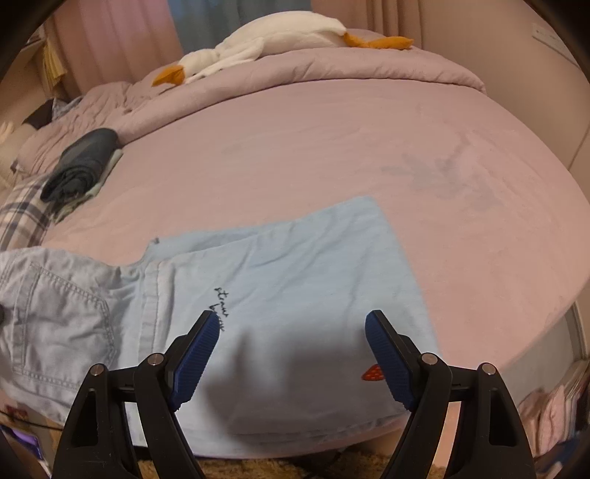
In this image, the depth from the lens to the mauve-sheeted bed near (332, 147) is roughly 29 centimetres.
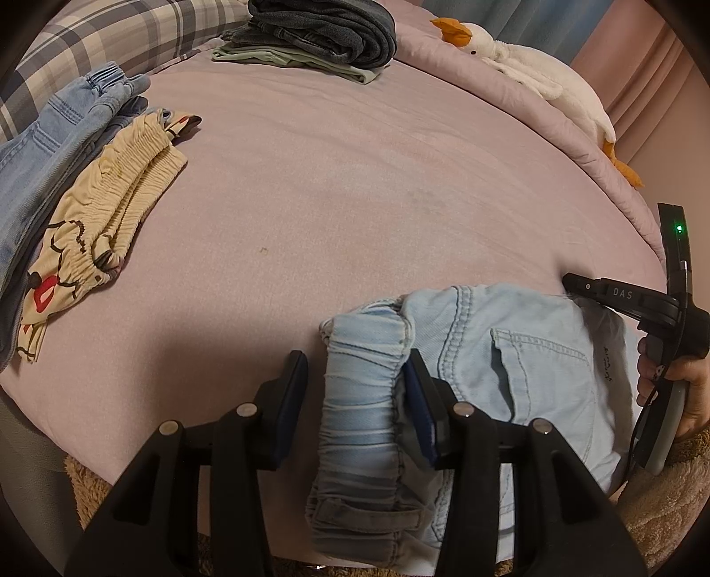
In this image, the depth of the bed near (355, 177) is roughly 18 centimetres.
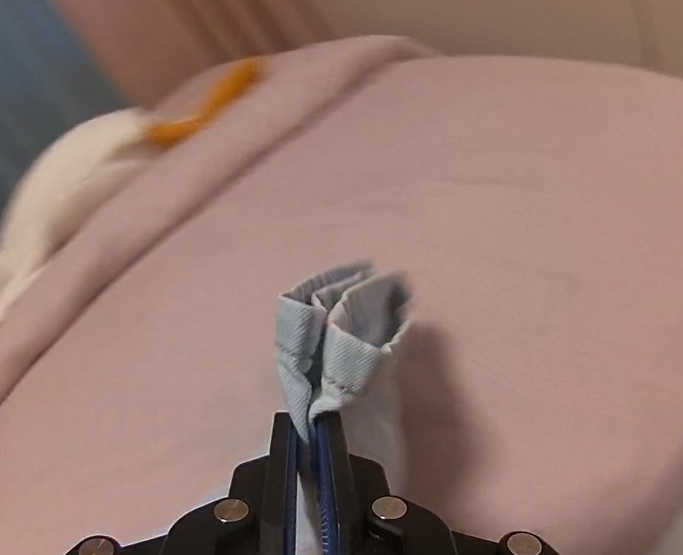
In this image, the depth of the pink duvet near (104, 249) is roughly 62 centimetres.
